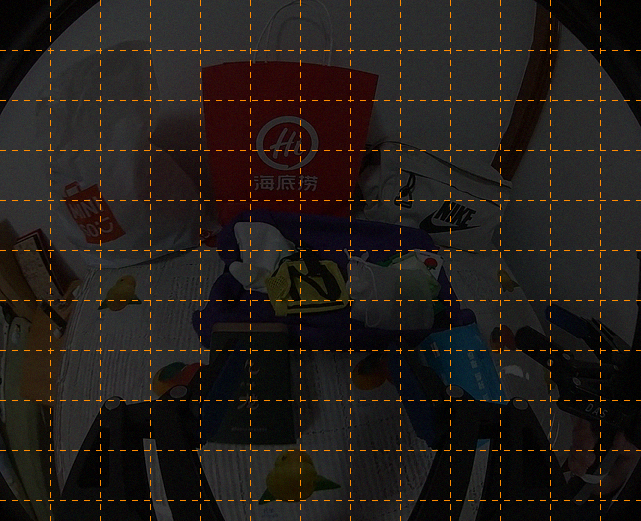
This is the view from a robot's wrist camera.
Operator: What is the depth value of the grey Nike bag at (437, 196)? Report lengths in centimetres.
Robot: 38
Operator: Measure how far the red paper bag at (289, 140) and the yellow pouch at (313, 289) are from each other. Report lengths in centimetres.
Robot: 20
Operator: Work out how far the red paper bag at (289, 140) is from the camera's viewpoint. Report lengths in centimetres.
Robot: 29
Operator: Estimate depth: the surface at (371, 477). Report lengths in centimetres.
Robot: 20
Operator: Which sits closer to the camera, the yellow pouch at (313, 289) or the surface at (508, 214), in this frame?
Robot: yellow pouch at (313, 289)
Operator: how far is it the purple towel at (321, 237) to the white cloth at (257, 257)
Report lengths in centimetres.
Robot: 13
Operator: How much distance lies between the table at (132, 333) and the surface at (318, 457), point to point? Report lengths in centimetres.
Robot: 28
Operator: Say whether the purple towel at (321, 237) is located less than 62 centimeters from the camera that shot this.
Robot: Yes.
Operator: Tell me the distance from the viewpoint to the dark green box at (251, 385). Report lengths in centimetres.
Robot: 20
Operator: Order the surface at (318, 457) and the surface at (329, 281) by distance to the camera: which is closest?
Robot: surface at (318, 457)
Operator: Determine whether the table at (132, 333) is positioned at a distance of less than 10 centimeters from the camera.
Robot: No.
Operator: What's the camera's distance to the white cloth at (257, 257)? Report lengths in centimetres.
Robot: 32
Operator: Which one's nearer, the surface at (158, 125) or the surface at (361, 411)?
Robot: surface at (361, 411)
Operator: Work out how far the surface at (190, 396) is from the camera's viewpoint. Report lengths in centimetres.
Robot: 7
